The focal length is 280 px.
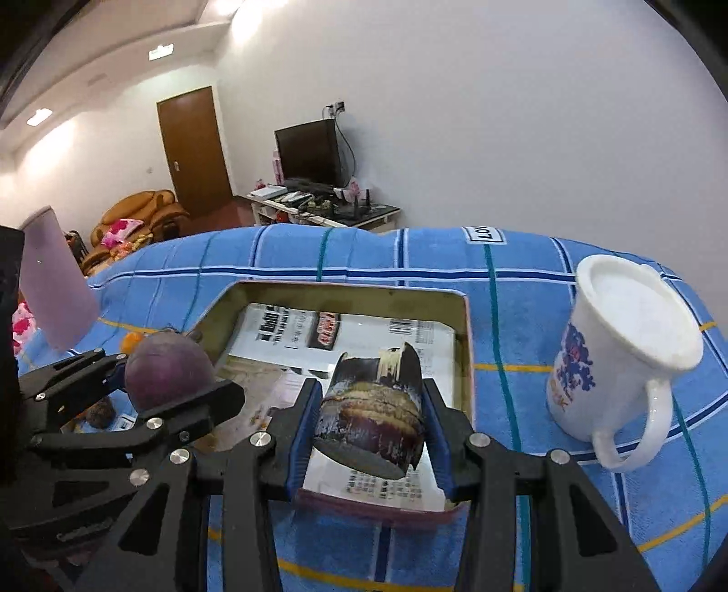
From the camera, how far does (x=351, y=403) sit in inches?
3.57

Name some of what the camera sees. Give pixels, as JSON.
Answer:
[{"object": "dark water chestnut", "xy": [371, 419]}]

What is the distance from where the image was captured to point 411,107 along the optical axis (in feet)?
3.489

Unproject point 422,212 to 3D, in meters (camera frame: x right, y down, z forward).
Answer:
(0.284, -0.534, 1.375)

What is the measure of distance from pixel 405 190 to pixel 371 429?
1.489m

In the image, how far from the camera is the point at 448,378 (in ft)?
0.632

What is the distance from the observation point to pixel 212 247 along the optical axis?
29.1cm

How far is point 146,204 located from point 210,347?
398.3cm

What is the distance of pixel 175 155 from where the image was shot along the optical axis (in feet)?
9.435

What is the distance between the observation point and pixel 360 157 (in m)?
1.499

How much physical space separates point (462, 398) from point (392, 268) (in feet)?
0.399

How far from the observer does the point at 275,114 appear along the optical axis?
193.0cm

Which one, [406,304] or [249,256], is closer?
[406,304]

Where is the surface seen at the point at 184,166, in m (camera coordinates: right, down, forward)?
(-2.731, -2.201, 3.052)

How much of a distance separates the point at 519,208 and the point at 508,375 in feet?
3.397

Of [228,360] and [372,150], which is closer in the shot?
[228,360]

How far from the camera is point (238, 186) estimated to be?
356.0 cm

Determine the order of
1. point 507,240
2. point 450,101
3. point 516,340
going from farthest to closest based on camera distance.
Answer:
1. point 450,101
2. point 507,240
3. point 516,340
